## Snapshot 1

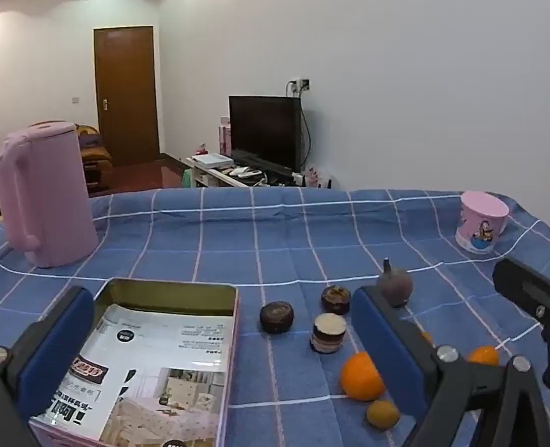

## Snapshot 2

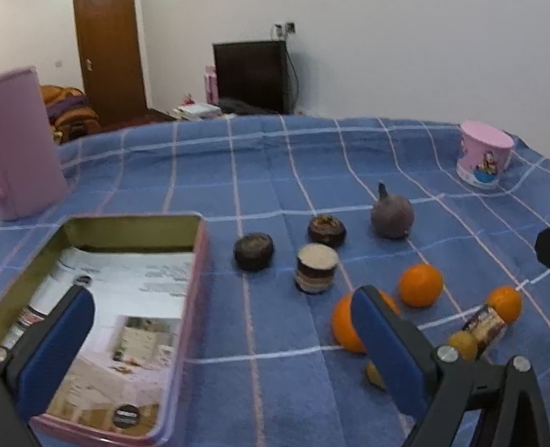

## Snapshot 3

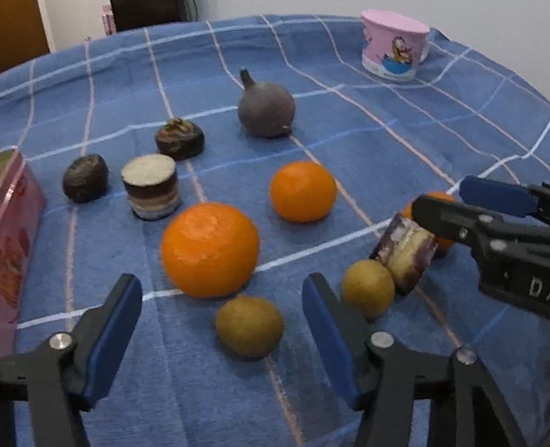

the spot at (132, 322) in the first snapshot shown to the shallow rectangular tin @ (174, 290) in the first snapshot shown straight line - 63 mm.
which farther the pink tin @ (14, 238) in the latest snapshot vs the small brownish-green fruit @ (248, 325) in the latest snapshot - The pink tin.
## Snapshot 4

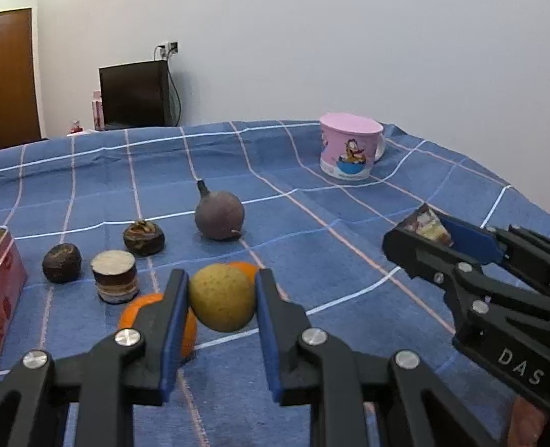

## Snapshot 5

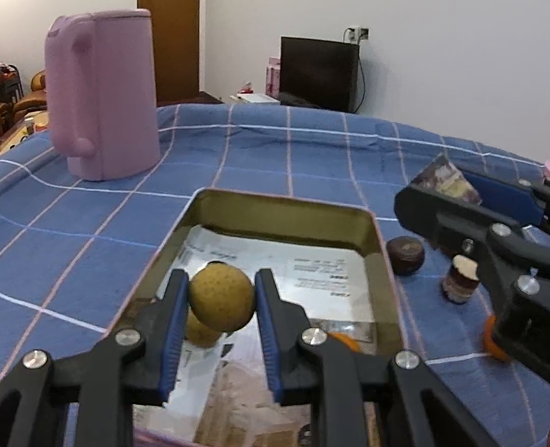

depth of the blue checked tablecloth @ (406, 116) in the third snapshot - 293 mm.
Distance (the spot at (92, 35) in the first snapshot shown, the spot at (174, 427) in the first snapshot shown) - 4628 mm.
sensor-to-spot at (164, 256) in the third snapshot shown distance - 133 mm.
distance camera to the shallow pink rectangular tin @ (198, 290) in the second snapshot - 211 mm.
